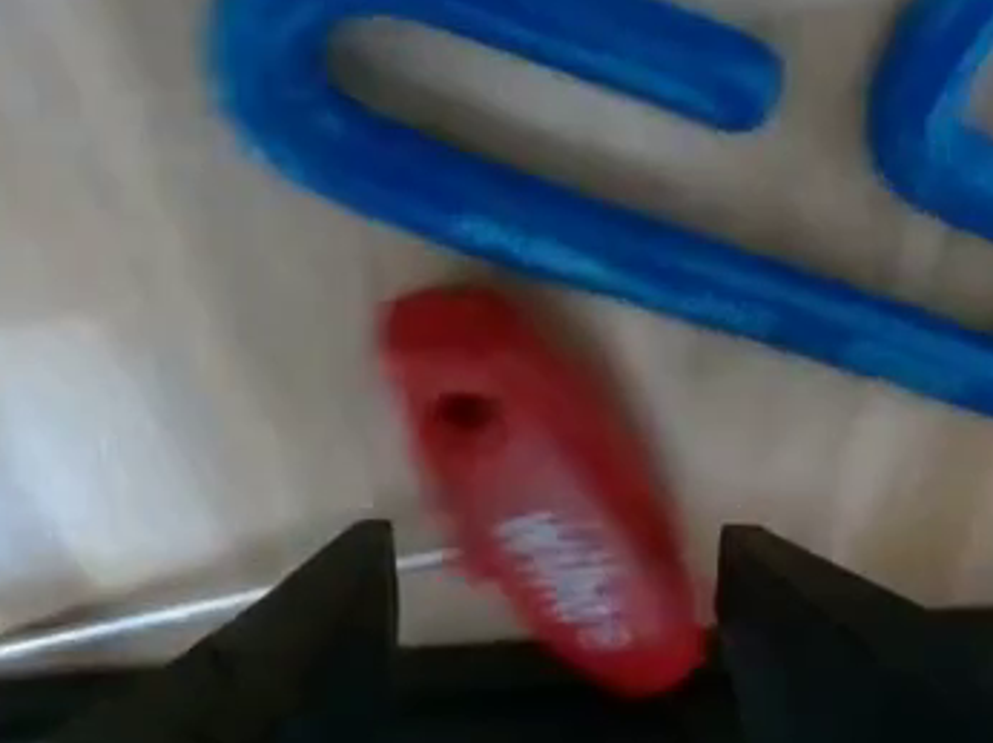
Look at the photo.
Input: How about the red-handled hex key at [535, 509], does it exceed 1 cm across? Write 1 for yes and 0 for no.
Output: 1
